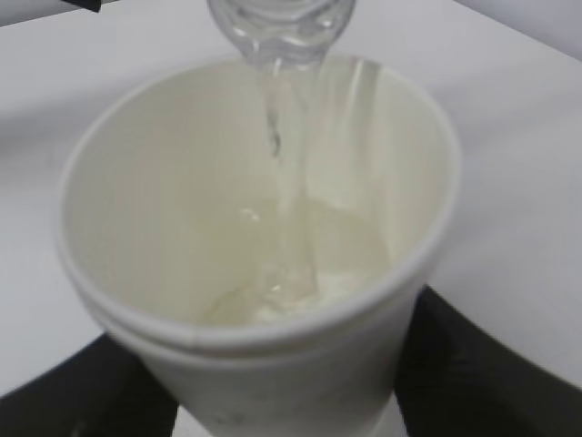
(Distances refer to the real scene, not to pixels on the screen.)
- the spot at pixel <562, 354> → the spot at pixel <13, 356> length: 255 mm.
- distance from camera to the spot at pixel <404, 66>: 396 mm.
- camera-to-spot at pixel <33, 15> distance: 572 mm.
- the spot at pixel <13, 356> range from camera: 218 mm.
- depth to the spot at pixel <489, 49>: 405 mm.
